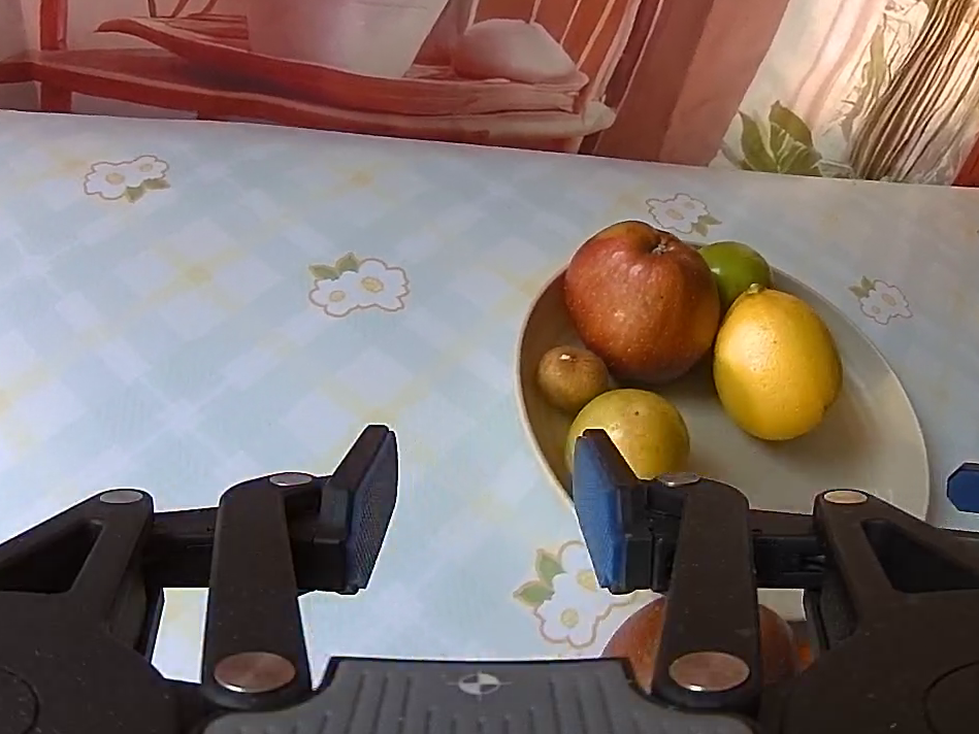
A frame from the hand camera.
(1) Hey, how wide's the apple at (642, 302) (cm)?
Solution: 6.3 cm
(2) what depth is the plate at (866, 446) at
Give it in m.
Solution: 0.296 m
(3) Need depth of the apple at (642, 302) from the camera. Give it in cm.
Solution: 27.9 cm
